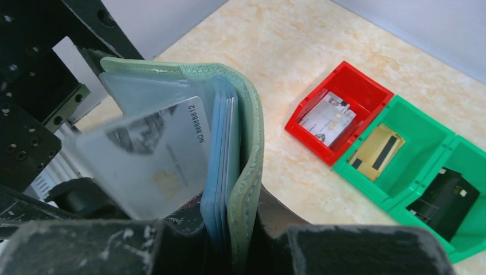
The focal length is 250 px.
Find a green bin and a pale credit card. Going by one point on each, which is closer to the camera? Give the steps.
Green bin: at (427, 136), depth: about 46.7 cm
Pale credit card: at (144, 152), depth: about 10.7 cm
Compare the depths: 10.7 < 46.7
Closer to the camera: pale credit card
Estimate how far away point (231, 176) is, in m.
0.071
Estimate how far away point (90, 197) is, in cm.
37.9
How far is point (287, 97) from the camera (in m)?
0.571
